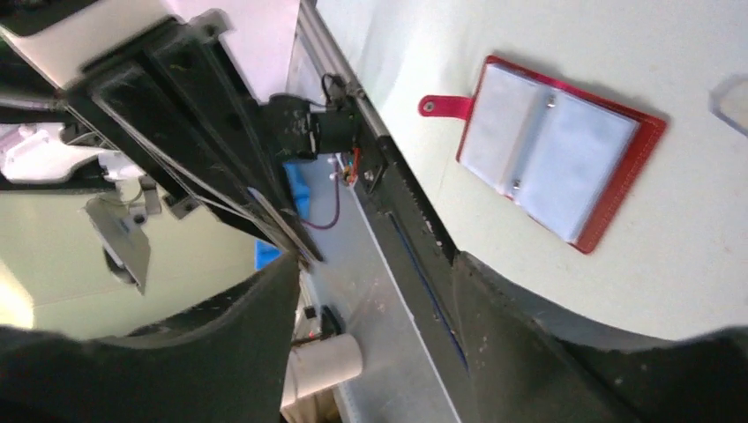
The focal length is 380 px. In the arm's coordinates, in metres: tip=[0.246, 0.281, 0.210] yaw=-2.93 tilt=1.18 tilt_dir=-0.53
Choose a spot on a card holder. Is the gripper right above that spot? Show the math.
Card holder: pixel (557, 145)
Spot straight below the gripper: (640, 209)
Gap right in the picture ≈ -0.058 m
Gap up in the picture ≈ 0.039 m
Picture right, in the arm's axes = (cos(yaw), sin(yaw)) = (cos(-2.93), sin(-2.93)) = (-0.978, -0.210)
Picture up, in the arm's axes = (-sin(yaw), cos(yaw)) = (0.210, -0.978)
Move = gap right · picture right + gap up · picture up = -0.058 · (-0.978, -0.210) + 0.039 · (0.210, -0.978) = (0.065, -0.026) m
Target = tip + move = (0.246, 0.281) + (0.065, -0.026) = (0.311, 0.255) m
Length of the move = √(0.065² + (-0.026)²) = 0.070 m
Lined up (within 0.02 m)? 0.070 ≥ 0.02, so no
